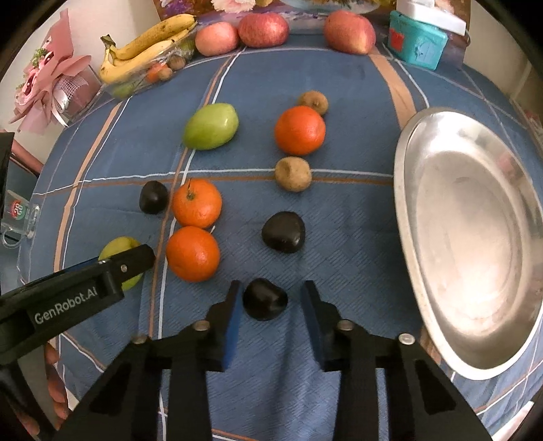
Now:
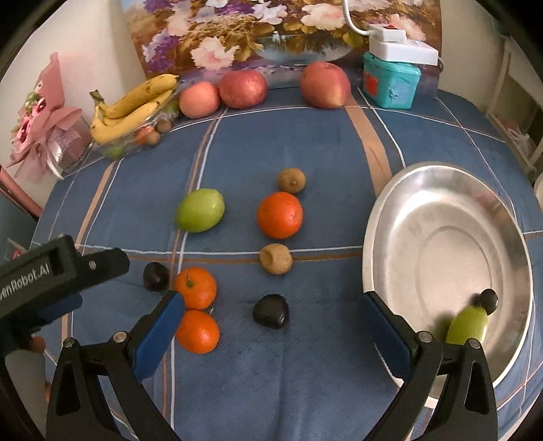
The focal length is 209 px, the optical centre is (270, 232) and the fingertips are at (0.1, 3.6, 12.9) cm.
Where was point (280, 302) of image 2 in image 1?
[296, 220]
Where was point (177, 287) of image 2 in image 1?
[175, 201]
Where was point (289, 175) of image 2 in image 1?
[311, 96]
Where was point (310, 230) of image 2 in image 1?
[331, 151]
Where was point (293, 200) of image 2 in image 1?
[315, 114]
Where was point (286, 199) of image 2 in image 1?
[308, 111]
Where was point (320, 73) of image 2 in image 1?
[345, 18]
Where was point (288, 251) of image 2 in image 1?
[307, 166]
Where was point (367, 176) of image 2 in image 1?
[392, 111]
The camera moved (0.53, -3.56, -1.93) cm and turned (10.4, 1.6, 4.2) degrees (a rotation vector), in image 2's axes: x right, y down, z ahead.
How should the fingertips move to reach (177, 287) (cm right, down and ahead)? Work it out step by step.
Same point in image 1: (175, 201)
Lens distortion: too large to triangulate
Depth ~ 14.8 cm
Right of the camera ~ -7.3 cm
Down from the camera ~ 4.3 cm
Offset = (right, down, depth) - fingertips = (-7.3, 4.3, 14.8) - (0.1, 3.6, 12.9) = (-7.4, 0.7, 1.9) cm
Would closing now pinch that exact spot? no
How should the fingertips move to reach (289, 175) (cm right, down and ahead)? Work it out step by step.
Same point in image 1: (311, 96)
Lens distortion: too large to triangulate
Depth ~ 18.3 cm
Right of the camera ~ 1.7 cm
Down from the camera ~ -5.2 cm
Offset = (right, down, depth) - fingertips = (1.7, -5.2, 18.3) - (0.1, 3.6, 12.9) = (1.6, -8.8, 5.4) cm
Would closing now pinch that exact spot? no
